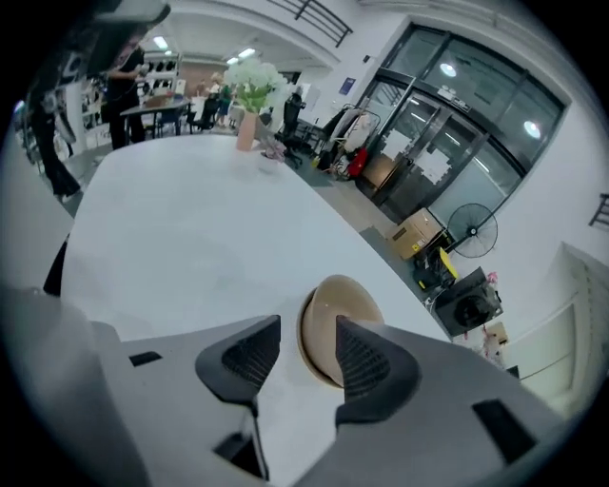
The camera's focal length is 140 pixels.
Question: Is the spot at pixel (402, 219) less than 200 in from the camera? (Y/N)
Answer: Y

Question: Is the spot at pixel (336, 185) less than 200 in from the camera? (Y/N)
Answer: Y

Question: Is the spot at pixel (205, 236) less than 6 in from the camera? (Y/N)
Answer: N

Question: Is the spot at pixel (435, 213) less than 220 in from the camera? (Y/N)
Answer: Y

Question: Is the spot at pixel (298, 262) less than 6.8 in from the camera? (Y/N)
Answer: N

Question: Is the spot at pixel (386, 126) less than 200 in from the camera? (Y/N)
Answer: Y

